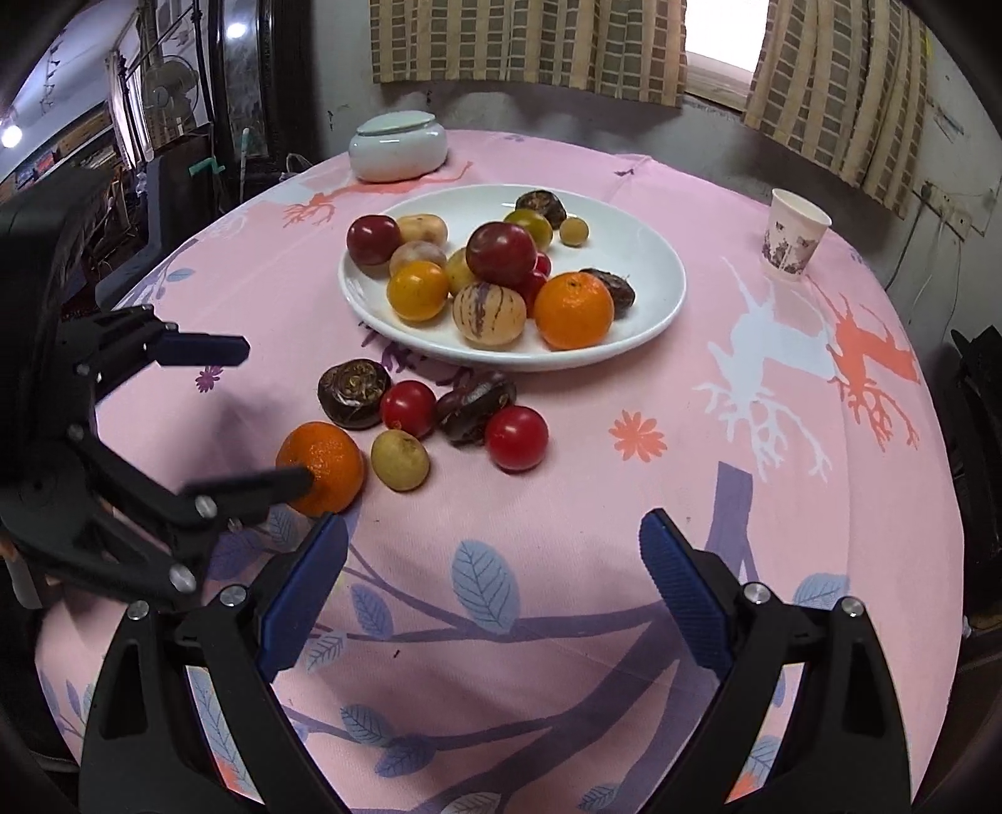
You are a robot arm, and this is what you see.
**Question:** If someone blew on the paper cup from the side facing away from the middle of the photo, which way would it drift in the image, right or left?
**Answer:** left

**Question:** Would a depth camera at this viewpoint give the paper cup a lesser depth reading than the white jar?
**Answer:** yes

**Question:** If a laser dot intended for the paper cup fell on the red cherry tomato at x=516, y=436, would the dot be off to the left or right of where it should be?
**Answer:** left

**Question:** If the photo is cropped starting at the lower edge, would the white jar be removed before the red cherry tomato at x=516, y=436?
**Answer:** no

